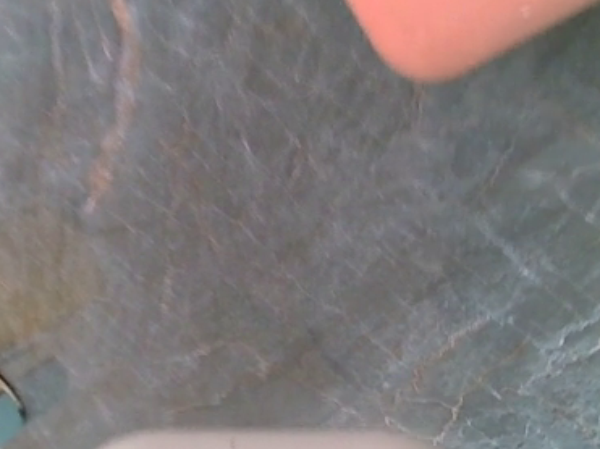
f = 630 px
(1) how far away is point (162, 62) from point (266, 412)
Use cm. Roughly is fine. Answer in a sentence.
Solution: The distance of point (266, 412) from point (162, 62) is about 15 cm.
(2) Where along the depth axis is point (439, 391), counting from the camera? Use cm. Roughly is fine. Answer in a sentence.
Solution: The camera sees point (439, 391) at a depth of 20 cm.
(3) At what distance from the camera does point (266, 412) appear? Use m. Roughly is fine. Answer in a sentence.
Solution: The estimated depth of point (266, 412) from the camera is 0.26 m.
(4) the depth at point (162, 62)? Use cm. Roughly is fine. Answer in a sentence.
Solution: Seen from the camera, point (162, 62) lies at a depth of 21 cm.
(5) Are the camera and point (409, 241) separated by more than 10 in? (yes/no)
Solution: No.
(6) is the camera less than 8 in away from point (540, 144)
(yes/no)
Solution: Yes.
